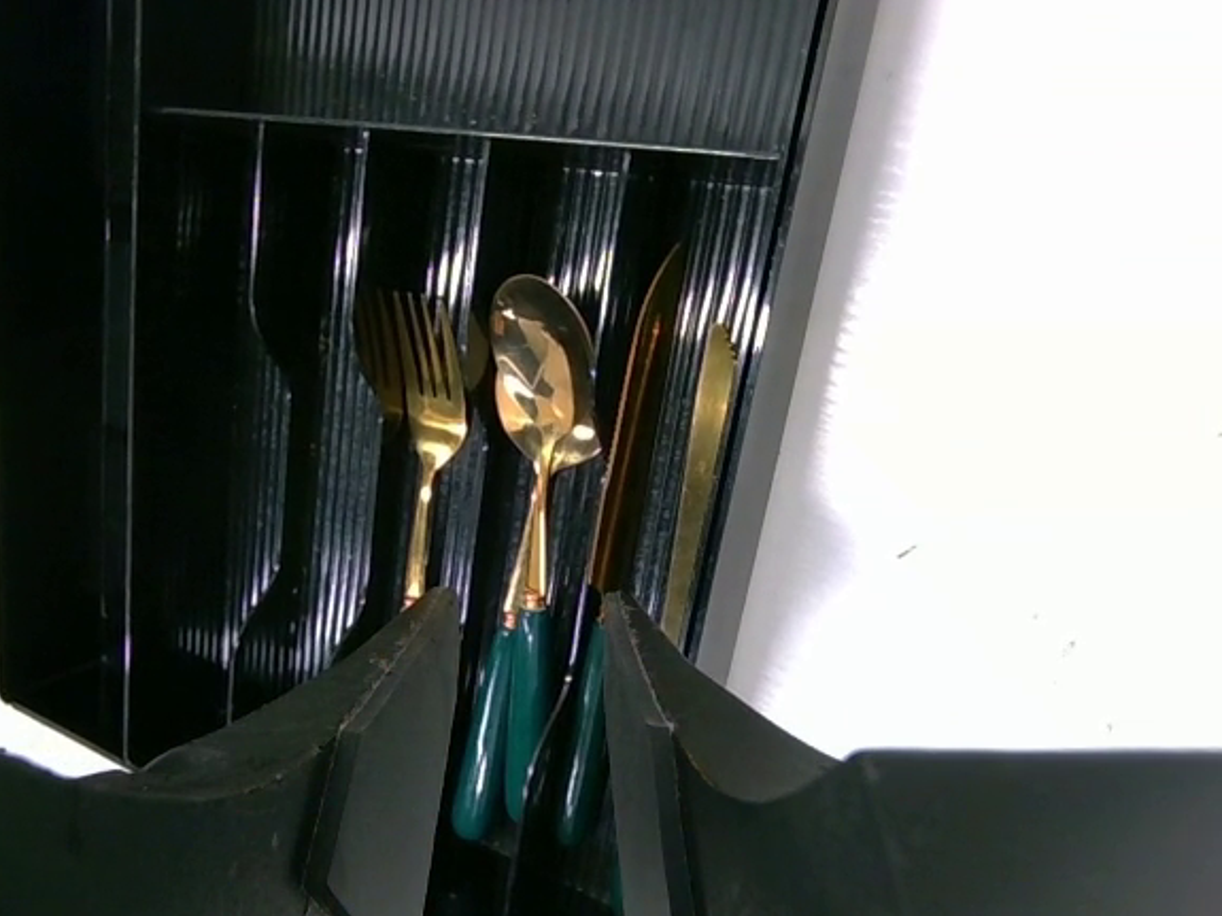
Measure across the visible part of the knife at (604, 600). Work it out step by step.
Physical size ≈ 18.5 cm
Endpoints: (565, 845), (658, 272)
Size in pixels = sqrt((658 - 565)^2 + (845 - 272)^2) = 580 px
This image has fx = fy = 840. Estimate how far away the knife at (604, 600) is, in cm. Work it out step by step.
Depth = focal length * physical size / size in pixels = 840 * 18.5 / 580 = 26.8 cm
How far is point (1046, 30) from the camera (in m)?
0.198
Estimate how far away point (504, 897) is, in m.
0.274
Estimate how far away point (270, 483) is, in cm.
32.4
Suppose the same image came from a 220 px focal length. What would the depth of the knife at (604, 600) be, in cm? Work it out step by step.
Depth = focal length * physical size / size in pixels = 220 * 18.5 / 580 = 7.0 cm
